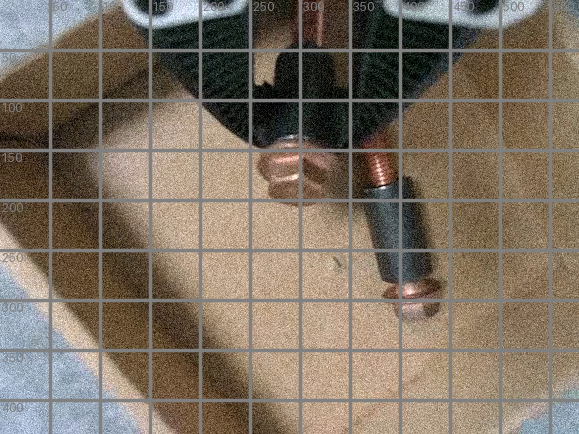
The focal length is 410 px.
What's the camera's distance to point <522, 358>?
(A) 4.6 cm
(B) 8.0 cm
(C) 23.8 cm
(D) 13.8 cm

(D)

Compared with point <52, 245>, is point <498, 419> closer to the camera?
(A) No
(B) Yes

(A)

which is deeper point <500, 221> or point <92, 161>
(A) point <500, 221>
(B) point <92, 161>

(A)

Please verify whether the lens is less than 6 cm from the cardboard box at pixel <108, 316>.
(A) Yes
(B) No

(B)

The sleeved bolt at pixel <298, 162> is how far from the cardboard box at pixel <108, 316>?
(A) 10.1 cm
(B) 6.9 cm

(B)

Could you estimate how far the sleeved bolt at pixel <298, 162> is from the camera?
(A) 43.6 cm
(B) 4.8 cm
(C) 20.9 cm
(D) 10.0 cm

(D)

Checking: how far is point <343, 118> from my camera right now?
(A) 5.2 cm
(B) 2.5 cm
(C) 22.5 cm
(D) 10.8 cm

(D)

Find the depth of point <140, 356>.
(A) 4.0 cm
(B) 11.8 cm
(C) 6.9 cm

(B)

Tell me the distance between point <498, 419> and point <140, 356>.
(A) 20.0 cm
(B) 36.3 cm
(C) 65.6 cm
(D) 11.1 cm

(D)

